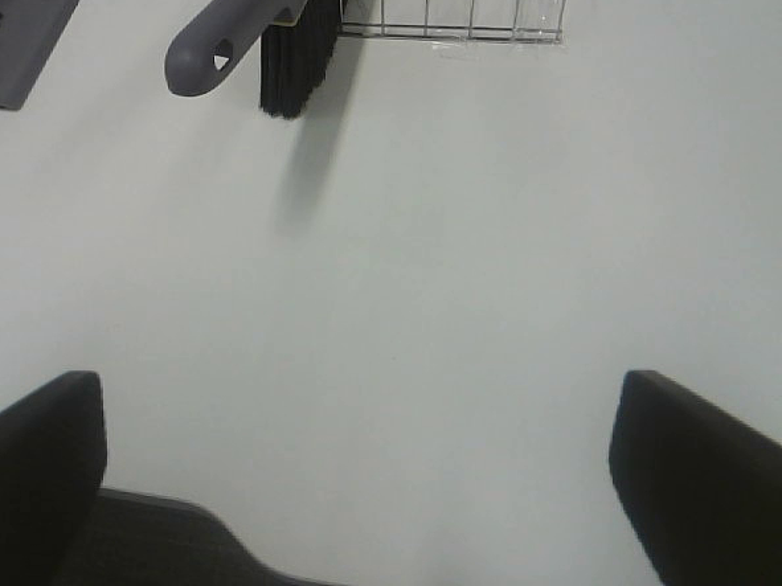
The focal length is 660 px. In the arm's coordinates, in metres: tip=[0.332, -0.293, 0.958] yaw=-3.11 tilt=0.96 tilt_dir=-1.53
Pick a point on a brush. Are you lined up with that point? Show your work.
Brush: pixel (260, 24)
Spot straight below the gripper: below the image
Gap right in the image ~ -0.052 m
Gap up in the image ~ 0.271 m
Image right, in the arm's axes = (cos(yaw), sin(yaw)) = (cos(-3.11), sin(-3.11)) = (-1.000, -0.032)
Image up, in the arm's axes = (-sin(yaw), cos(yaw)) = (0.032, -1.000)
Move = gap right * image right + gap up * image up = -0.052 * (-1.000, -0.032) + 0.271 * (0.032, -1.000) = (0.061, -0.269) m
Target = tip + move = (0.332, -0.293) + (0.061, -0.269) = (0.393, -0.562) m
Length of the move = sqrt(0.061**2 + (-0.269)**2) = 0.276 m
Lined up (within 0.02 m)? 0.276 >= 0.02, so no
